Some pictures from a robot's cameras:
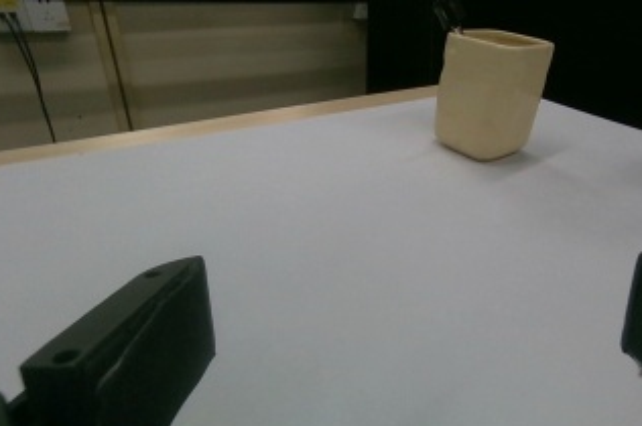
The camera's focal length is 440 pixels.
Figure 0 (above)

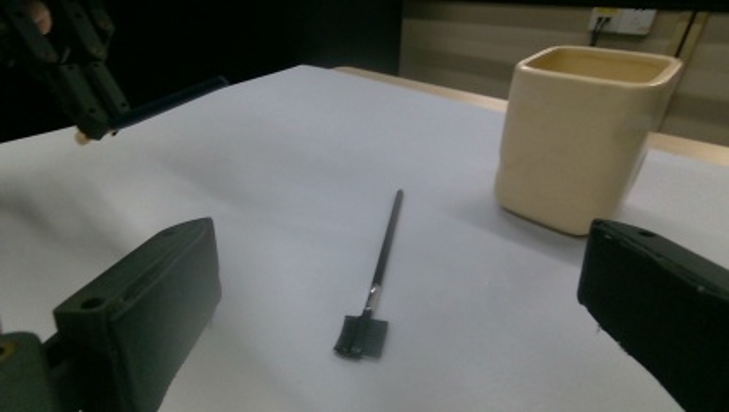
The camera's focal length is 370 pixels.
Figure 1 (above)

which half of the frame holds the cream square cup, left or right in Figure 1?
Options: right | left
right
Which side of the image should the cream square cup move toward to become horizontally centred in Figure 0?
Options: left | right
left
